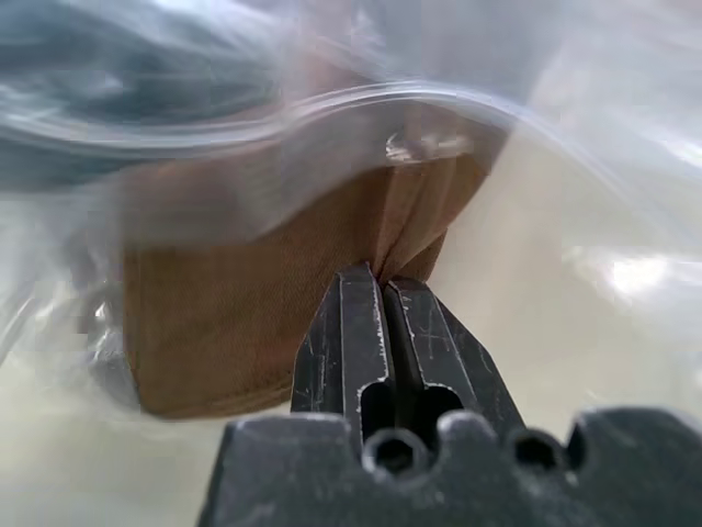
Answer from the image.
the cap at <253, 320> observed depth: 11.8 centimeters
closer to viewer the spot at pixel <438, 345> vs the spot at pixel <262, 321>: the spot at pixel <438, 345>
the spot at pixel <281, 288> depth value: 11.6 centimeters
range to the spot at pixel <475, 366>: 6.6 centimeters
